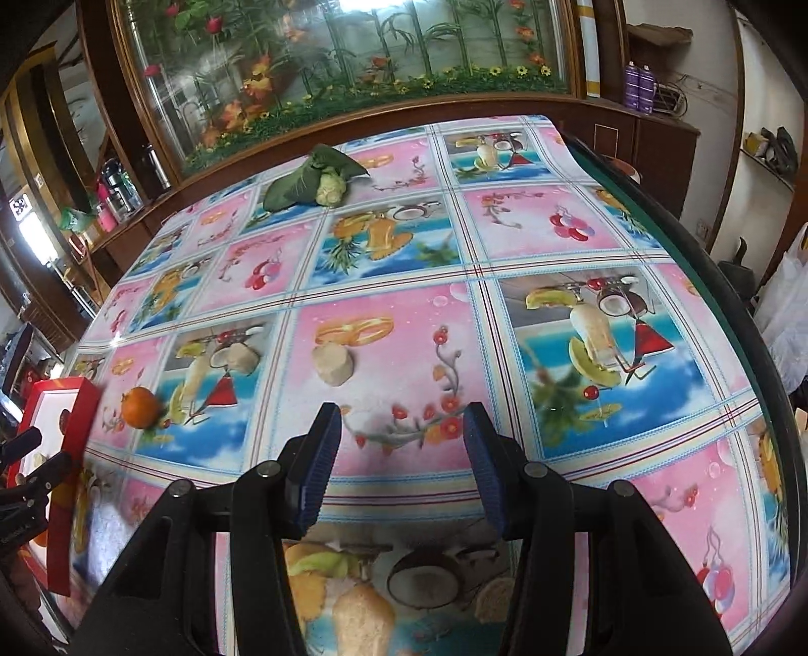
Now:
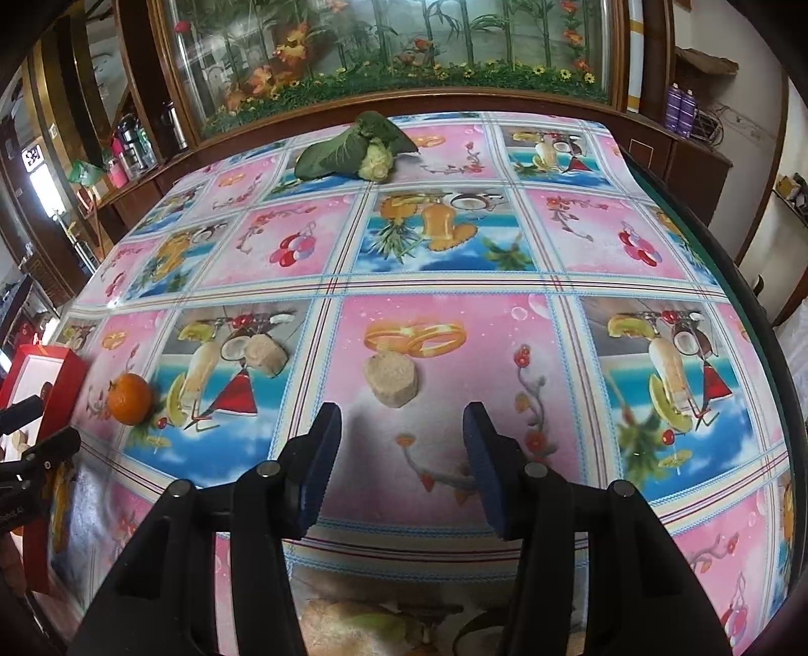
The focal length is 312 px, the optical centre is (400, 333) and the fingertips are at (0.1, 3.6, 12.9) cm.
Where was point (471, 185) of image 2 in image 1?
[413, 197]
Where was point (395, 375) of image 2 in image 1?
[331, 359]
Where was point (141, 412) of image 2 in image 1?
[149, 417]
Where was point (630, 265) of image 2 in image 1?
[558, 244]
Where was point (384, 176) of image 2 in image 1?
[337, 201]
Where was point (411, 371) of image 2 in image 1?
[343, 355]
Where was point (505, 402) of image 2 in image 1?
[425, 374]
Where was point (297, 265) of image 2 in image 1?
[266, 287]
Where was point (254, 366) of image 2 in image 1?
[235, 369]
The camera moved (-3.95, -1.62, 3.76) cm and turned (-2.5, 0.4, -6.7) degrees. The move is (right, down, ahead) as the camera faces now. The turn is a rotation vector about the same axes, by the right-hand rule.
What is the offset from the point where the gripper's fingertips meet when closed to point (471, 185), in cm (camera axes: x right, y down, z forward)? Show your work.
Match in image 1: (413, 197)
Lens distortion: too large to triangulate
Depth by eye ~ 27.7 cm
Right of the camera ~ 7.0 cm
Down from the camera ~ -14.5 cm
From the fingertips = (right, down, depth) - fingertips = (7.0, -14.5, 27.7) - (0.1, 3.6, 12.9) = (6.9, -18.1, 14.8) cm
Is that point where the fingertips would close? no
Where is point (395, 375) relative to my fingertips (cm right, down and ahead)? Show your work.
Match in image 1: (331, 359)
Lens distortion: small
Without the rotation = (331, 359) rotated by (2.5, -0.4, 6.7) degrees = (327, 337)
Shift in x = 327 - 395 = -68 px
Pixels from centre = 327 - 400 = -73 px
Depth = (focal length * move right - pixels from centre * move ahead) / shift = (312 * (-3.95) - (-73) * 3.76) / (-68) = (-1232.4 - (-274.48)) / (-68) = -957.92 / (-68) = 14.1 cm
Right of the camera = (x - centre x) * depth / focal length = (395 - 400) * 14.1 / 312 = -0.2 cm
Down from the camera = (y - centre y) * depth / focal length = (375 - 333) * 14.1 / 312 = 1.9 cm
From the fingertips = (right, down, depth) - fingertips = (-0.2, 1.9, 14.1) - (0.1, 3.6, 12.9) = (-0.3, -1.7, 1.2) cm
Is that point where the fingertips would close? no
